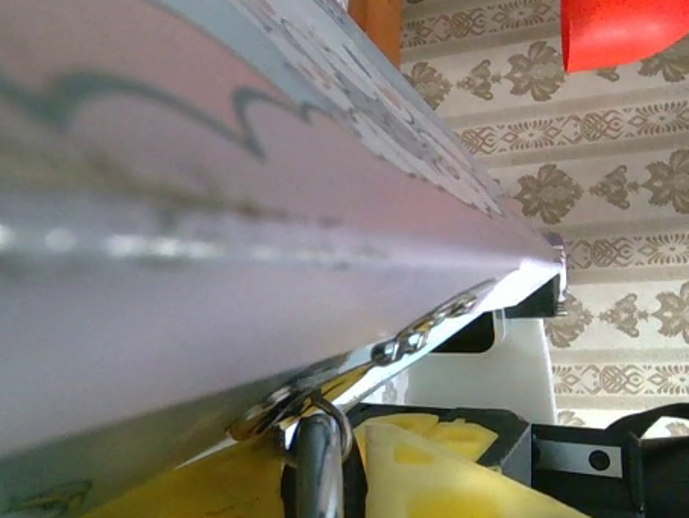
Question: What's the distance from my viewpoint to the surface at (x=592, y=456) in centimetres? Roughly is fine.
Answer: Approx. 19 centimetres.

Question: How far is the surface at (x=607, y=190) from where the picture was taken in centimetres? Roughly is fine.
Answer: Approx. 66 centimetres.

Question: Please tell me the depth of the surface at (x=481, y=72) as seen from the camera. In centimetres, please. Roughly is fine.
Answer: Approx. 70 centimetres.

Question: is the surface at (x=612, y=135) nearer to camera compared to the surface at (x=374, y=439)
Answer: No.

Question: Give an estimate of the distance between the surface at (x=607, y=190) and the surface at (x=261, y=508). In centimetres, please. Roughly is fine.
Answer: Approx. 67 centimetres.

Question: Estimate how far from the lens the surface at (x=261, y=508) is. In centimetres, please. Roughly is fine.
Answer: Approx. 7 centimetres.

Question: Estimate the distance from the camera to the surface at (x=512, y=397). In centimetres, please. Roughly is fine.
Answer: Approx. 21 centimetres.

